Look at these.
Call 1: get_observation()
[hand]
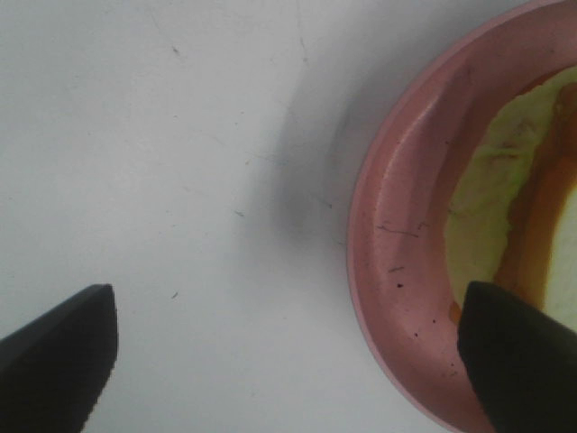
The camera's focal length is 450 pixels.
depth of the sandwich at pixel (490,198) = 0.200 m.
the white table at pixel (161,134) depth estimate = 0.215 m.
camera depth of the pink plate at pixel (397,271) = 0.229 m.
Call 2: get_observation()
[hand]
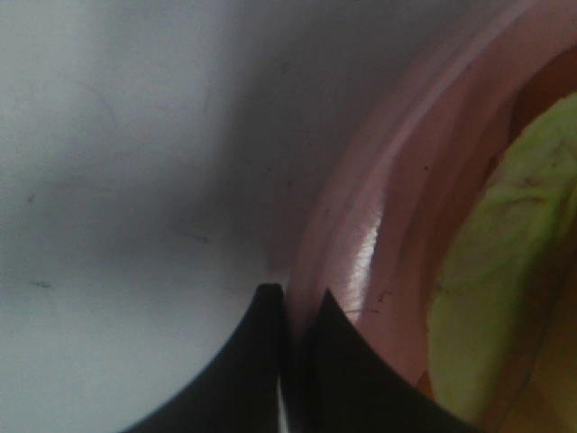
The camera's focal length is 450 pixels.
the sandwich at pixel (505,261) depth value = 0.113 m.
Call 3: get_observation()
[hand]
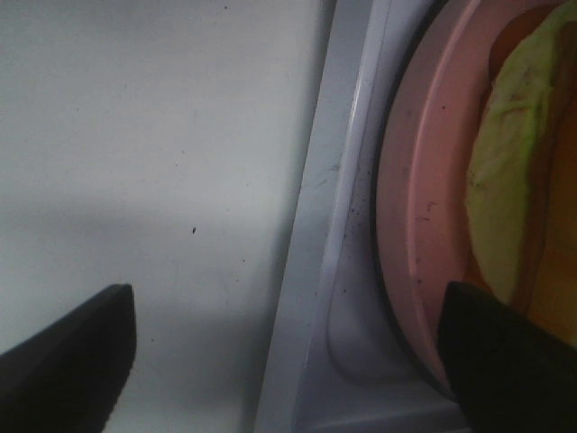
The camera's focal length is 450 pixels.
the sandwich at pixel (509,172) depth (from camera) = 0.196 m.
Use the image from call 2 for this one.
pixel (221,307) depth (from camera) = 0.147 m.
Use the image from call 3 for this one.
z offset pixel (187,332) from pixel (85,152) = 0.031 m.
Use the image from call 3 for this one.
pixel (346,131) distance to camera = 0.180 m.
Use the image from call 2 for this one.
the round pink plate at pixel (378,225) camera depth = 0.113 m.
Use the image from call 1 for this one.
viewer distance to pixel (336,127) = 0.217 m.
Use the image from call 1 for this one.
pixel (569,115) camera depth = 0.179 m.
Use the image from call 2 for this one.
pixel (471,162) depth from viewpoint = 0.112 m.
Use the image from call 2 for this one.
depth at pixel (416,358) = 0.131 m.
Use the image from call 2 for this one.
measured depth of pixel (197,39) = 0.114 m.
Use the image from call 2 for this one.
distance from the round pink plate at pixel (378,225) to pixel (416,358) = 0.045 m.
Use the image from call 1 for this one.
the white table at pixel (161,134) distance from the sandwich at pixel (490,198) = 0.154 m.
